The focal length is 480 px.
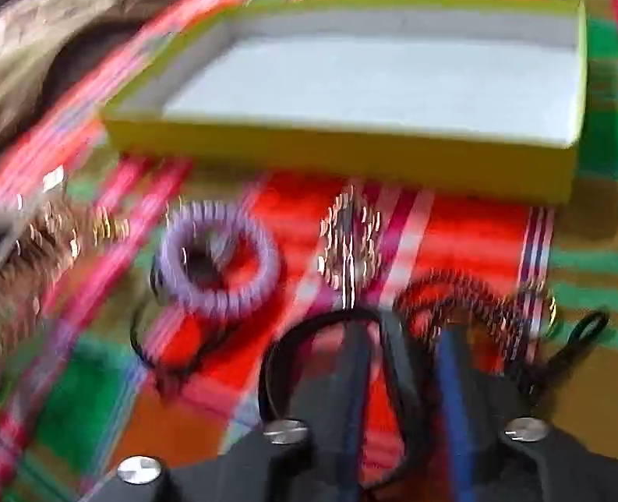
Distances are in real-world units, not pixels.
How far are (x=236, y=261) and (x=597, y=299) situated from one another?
0.488 ft

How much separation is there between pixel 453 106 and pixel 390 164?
2.66 inches

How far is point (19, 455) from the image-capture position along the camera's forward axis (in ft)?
0.57

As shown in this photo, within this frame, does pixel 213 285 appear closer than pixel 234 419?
No

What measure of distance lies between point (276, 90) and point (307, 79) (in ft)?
0.07

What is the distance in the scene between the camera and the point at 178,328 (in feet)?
0.63

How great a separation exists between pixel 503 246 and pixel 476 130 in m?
0.07

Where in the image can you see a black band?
(404,396)

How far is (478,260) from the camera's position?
17.7 cm

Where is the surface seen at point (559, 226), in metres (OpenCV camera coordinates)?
(0.100, -0.009, 0.175)

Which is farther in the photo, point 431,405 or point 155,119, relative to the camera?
point 155,119

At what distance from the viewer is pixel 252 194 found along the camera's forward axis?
0.24m

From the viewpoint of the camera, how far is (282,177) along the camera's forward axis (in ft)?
0.78

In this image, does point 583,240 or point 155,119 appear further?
point 155,119

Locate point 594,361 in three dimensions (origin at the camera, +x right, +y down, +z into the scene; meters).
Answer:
(0.093, 0.039, 0.137)

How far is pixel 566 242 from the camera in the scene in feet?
0.55

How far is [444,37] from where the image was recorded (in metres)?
0.29

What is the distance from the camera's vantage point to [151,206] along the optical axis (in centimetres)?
25.7
